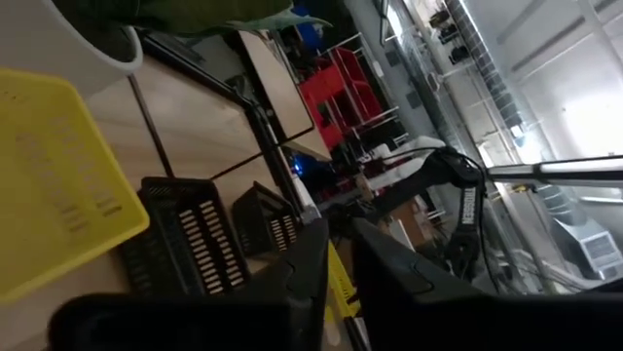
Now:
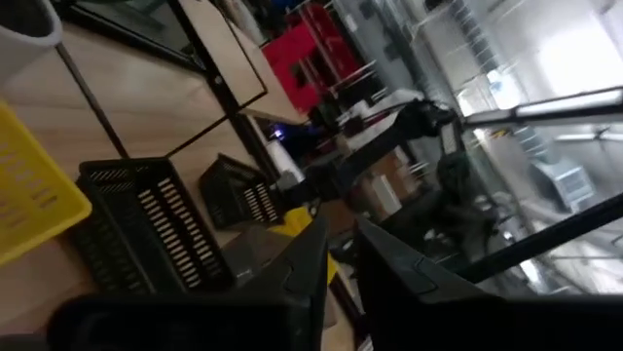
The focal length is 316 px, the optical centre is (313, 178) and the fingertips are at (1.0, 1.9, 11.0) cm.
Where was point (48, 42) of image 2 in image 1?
[131, 66]
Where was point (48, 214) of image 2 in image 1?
[110, 222]
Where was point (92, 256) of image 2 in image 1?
[137, 270]
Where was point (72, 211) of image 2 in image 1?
[134, 222]
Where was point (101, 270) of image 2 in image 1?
[144, 284]
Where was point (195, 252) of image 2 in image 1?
[226, 276]
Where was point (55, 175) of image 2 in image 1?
[123, 185]
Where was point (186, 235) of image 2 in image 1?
[220, 259]
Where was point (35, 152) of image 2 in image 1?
[110, 163]
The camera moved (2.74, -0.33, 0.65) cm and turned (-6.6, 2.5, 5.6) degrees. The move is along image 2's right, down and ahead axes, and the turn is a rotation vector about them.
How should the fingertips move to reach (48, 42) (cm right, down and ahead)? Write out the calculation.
Match in image 1: (131, 66)
Lens distortion: small
Corrected for the turn = (131, 66) rotated by (6.6, -2.5, -5.6) degrees = (90, 40)
Parallax in x = 90 − 48 = 42 px
Pixels from centre = 90 − 313 = -223 px
Depth = (focal length × move right − pixels from centre × move ahead) / parallax = (316 × 2.74 − (-223) × 0.65) / 42 = (865.84 − (-144.95)) / 42 = 1010.79 / 42 = 24.1 cm
Right of the camera ≈ -20.6 cm
Down from the camera ≈ -10.5 cm
Offset = (right, down, depth) − fingertips = (-20.6, -10.5, 24.1) − (1.0, 1.9, 11.0) = (-21.6, -12.4, 13.1) cm
Between the fingers? no
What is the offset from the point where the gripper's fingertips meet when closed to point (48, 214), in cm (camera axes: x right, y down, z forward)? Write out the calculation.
Match in image 1: (110, 222)
Lens distortion: small
Corrected for the turn = (110, 222) rotated by (6.6, -2.5, -5.6) degrees = (96, 207)
Parallax in x = 96 − 48 = 48 px
Pixels from centre = 96 − 313 = -217 px
Depth = (focal length × move right − pixels from centre × move ahead) / parallax = (316 × 2.74 − (-217) × 0.65) / 48 = (865.84 − (-141.05)) / 48 = 1006.89 / 48 = 21.0 cm
Right of the camera ≈ -17.9 cm
Down from the camera ≈ 2.4 cm
Offset = (right, down, depth) − fingertips = (-17.9, 2.4, 21.0) − (1.0, 1.9, 11.0) = (-18.9, 0.5, 10.0) cm
Between the fingers? no
